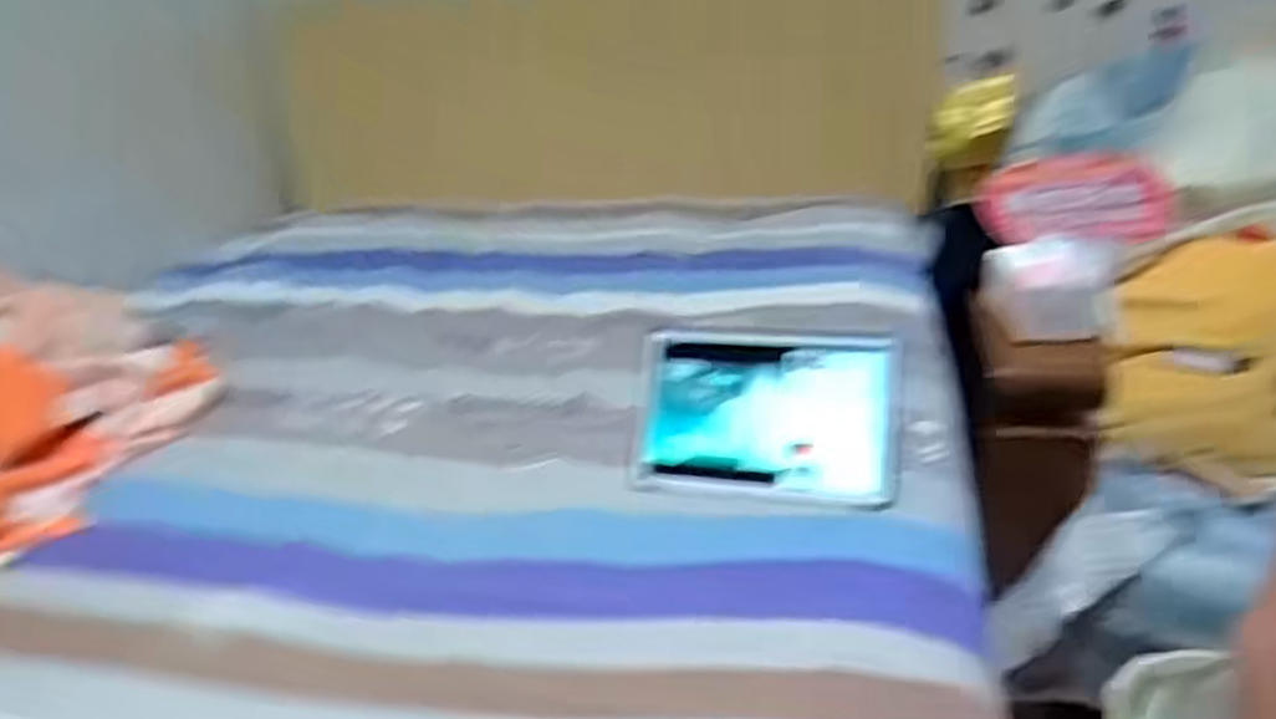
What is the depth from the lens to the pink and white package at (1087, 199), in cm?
120.2
